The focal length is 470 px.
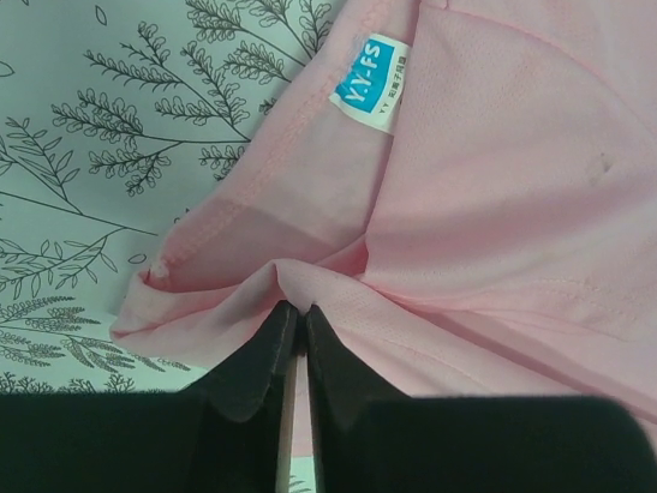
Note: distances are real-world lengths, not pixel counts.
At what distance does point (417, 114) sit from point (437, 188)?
0.028 metres

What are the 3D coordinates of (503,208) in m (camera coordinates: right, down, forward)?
(0.064, -0.014, 0.176)

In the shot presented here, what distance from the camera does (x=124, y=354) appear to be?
0.182 m

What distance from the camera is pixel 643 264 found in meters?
0.202

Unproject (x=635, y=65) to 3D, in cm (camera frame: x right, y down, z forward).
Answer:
(10.1, -6.0, 16.1)

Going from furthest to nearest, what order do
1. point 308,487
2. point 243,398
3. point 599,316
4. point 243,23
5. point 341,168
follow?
point 308,487 > point 599,316 > point 341,168 > point 243,23 > point 243,398

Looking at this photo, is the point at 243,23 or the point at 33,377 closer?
the point at 243,23

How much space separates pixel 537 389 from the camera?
0.222 metres

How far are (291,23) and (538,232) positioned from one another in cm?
11.6

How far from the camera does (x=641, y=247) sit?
197 millimetres

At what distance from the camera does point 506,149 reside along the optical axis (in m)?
0.165

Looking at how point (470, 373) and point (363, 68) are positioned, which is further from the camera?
point (470, 373)

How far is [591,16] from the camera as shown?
0.149 meters

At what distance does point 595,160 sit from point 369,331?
102 mm

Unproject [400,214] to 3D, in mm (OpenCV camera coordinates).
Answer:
(25, -11, 169)

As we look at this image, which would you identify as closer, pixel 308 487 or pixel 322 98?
pixel 322 98

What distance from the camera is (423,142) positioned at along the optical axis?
156mm

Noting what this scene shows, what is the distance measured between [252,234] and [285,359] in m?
0.069

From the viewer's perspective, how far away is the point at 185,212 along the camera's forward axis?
15.7 centimetres

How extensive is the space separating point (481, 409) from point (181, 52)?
0.129 m

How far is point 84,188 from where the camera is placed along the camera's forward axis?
0.145 m

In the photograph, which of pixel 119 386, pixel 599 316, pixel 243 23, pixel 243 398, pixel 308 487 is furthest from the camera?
pixel 308 487
